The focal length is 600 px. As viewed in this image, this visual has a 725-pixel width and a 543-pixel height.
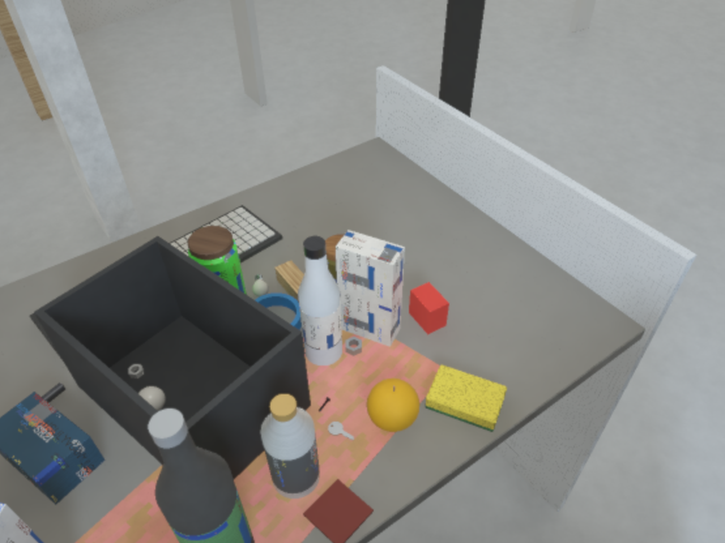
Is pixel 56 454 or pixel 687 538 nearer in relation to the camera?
pixel 56 454

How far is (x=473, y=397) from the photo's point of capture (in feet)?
2.829

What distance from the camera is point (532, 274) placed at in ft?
3.558

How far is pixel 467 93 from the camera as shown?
99.72 inches

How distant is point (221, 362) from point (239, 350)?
0.042 meters

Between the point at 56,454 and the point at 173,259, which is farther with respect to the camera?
the point at 173,259

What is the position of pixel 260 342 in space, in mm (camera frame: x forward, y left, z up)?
(854, 146, -102)

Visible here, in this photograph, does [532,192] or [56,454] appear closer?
[56,454]

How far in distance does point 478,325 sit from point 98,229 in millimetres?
1758

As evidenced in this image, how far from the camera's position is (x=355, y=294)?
0.916 metres

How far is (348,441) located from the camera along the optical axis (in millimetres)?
842

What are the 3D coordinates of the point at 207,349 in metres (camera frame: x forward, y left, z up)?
(0.962, 0.250, -0.125)

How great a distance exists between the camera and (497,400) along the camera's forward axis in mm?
859

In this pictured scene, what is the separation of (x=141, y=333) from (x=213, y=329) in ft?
0.385

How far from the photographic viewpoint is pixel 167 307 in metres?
0.979

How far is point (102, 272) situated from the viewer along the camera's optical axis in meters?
0.851

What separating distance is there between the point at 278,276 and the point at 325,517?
0.441 m
